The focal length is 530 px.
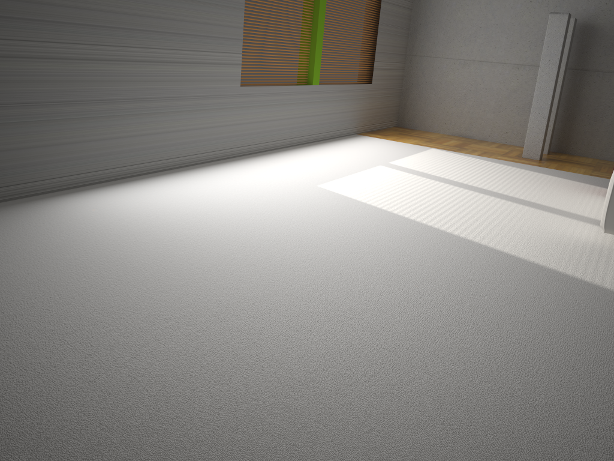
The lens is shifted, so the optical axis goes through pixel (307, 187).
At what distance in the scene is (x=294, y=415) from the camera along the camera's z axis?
1.59m

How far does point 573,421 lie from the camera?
168 centimetres

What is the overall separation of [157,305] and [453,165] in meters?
4.12

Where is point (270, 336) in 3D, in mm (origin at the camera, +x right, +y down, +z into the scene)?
(-138, 563, 2012)

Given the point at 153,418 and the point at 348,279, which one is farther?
the point at 348,279

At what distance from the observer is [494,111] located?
24.4 ft

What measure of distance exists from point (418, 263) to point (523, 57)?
5.32 m

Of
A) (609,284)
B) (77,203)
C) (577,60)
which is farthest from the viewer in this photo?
(577,60)

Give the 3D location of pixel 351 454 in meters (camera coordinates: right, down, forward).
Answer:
(0.12, 0.73, 1.46)

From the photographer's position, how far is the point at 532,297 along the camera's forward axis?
8.38ft

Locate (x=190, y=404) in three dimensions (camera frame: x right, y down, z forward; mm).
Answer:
(-350, 652, 1601)

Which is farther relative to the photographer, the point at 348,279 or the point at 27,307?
the point at 348,279

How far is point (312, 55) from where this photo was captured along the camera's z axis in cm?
588

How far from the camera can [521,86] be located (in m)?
7.20

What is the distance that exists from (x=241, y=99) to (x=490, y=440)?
3.90m

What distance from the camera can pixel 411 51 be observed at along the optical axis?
7.95 meters

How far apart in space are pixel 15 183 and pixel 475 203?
326cm

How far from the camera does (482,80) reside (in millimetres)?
7465

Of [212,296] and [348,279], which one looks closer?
[212,296]

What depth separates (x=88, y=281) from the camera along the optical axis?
91.4 inches

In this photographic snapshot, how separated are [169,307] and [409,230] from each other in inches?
68.4

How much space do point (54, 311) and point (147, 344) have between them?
0.45 meters

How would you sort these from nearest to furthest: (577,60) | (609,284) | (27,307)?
1. (27,307)
2. (609,284)
3. (577,60)
